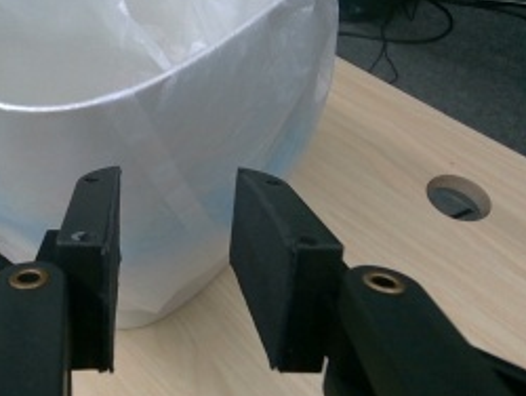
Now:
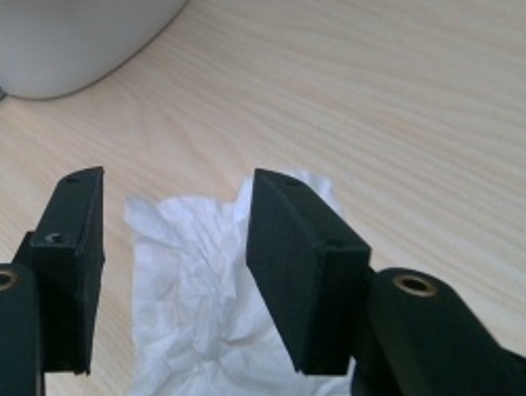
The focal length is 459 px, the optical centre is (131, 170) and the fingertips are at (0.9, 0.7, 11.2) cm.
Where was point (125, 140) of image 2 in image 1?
[180, 383]
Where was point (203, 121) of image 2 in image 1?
[244, 378]
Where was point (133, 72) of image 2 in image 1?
[192, 313]
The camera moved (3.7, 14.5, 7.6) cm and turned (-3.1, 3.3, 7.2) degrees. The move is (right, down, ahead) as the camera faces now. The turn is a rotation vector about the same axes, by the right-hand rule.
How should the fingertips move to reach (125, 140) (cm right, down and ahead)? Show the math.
Match in image 1: (180, 383)
Lens distortion: small
Corrected for the turn = (180, 383) rotated by (3.1, -3.3, -7.2) degrees = (177, 347)
Shift in y = 347 - 140 = 207 px
Pixels from centre = 347 - 170 = 177 px
Depth = (focal length * move down - pixels from centre * move ahead) / shift = (459 * 14.5 - 177 * 7.6) / 207 = (6655.5 - 1345.2) / 207 = 5310.3 / 207 = 25.7 cm
Right of the camera = (x - centre x) * depth / focal length = (125 - 131) * 25.7 / 459 = -0.3 cm
Down from the camera = (y - centre y) * depth / focal length = (140 - 170) * 25.7 / 459 = -1.7 cm
Offset = (right, down, depth) - fingertips = (-0.3, -1.7, 25.7) - (0.9, 0.7, 11.2) = (-1.2, -2.4, 14.5) cm
Would closing now pinch that exact spot? no
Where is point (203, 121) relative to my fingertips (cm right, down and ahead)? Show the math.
Match in image 1: (244, 378)
Lens distortion: small
Corrected for the turn = (244, 378) rotated by (3.1, -3.3, -7.2) degrees = (237, 333)
Shift in y = 333 - 121 = 212 px
Pixels from centre = 333 - 170 = 163 px
Depth = (focal length * move down - pixels from centre * move ahead) / shift = (459 * 14.5 - 163 * 7.6) / 212 = (6655.5 - 1238.8) / 212 = 5416.7 / 212 = 25.6 cm
Right of the camera = (x - centre x) * depth / focal length = (203 - 131) * 25.6 / 459 = 4.0 cm
Down from the camera = (y - centre y) * depth / focal length = (121 - 170) * 25.6 / 459 = -2.7 cm
Offset = (right, down, depth) - fingertips = (4.0, -2.7, 25.6) - (0.9, 0.7, 11.2) = (3.1, -3.4, 14.4) cm
Would closing now pinch that exact spot? no
